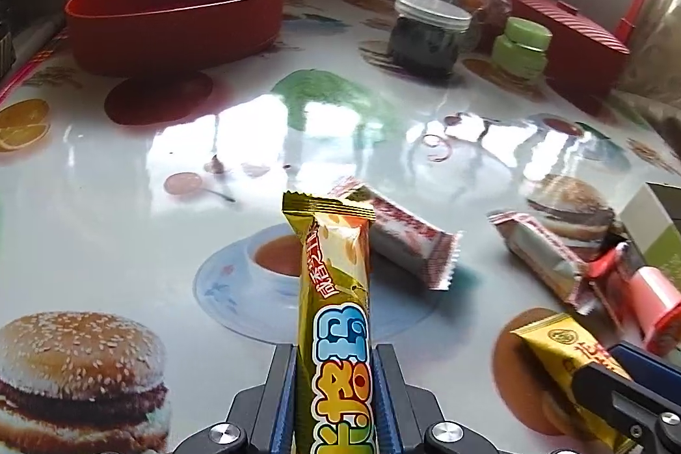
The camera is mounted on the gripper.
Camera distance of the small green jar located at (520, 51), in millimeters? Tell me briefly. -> Close to 338 mm.
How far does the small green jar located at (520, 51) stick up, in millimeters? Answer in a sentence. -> It's 60 mm tall.
